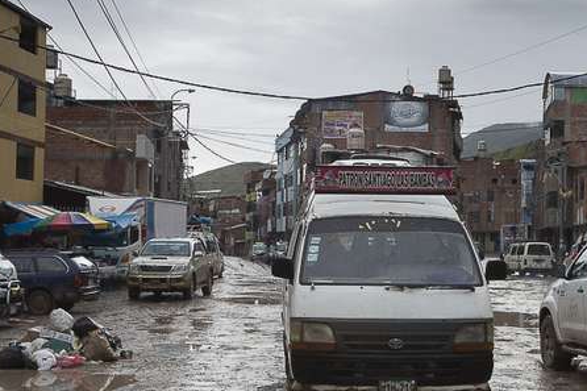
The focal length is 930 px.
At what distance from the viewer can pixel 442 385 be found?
26.8ft

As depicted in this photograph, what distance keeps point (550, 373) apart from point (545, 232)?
6739cm

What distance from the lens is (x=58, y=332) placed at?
546 inches

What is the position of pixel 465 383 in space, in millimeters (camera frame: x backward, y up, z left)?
(-8211, -1692, -1543)

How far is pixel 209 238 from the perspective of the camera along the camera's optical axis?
42.9 m

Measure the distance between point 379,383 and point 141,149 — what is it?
5393cm

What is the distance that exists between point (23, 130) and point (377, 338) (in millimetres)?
33169

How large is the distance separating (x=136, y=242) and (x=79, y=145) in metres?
28.9

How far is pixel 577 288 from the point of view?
11667 mm

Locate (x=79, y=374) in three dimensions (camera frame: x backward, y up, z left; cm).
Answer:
(-1215, -232, 276)

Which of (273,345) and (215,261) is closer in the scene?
(273,345)

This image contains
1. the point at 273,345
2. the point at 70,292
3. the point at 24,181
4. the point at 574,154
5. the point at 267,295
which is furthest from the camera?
the point at 574,154

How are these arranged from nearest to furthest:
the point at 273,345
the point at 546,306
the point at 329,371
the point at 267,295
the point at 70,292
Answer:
the point at 329,371 → the point at 546,306 → the point at 273,345 → the point at 70,292 → the point at 267,295

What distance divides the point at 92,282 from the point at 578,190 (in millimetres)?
50978

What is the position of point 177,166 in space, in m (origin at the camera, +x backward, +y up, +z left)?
(-78.97, 2.39, 9.70)

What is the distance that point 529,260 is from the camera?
5063 cm

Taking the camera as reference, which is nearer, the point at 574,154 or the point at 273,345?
the point at 273,345

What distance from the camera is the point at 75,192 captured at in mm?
43929

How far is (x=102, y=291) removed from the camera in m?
31.2

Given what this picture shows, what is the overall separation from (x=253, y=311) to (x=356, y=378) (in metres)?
15.0

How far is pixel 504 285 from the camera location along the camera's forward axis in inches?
1631

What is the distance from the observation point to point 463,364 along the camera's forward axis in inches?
321

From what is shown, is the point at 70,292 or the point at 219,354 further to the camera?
the point at 70,292
